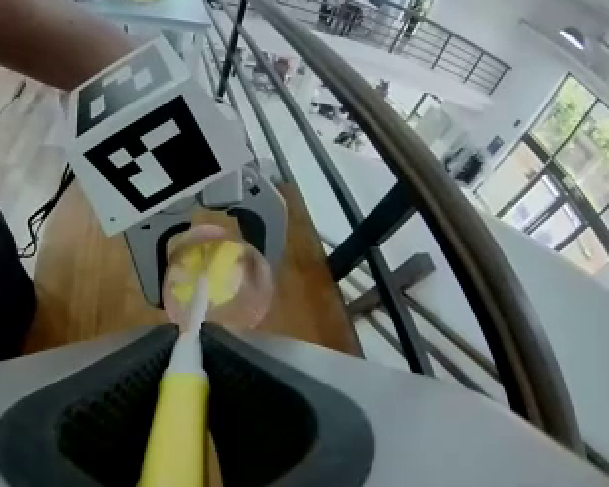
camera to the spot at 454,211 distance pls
53.8 centimetres
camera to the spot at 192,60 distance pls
224.9 centimetres
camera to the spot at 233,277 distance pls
20.5 centimetres
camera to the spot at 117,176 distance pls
12.0 centimetres
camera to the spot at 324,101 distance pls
566.6 centimetres
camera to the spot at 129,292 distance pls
47.7 centimetres
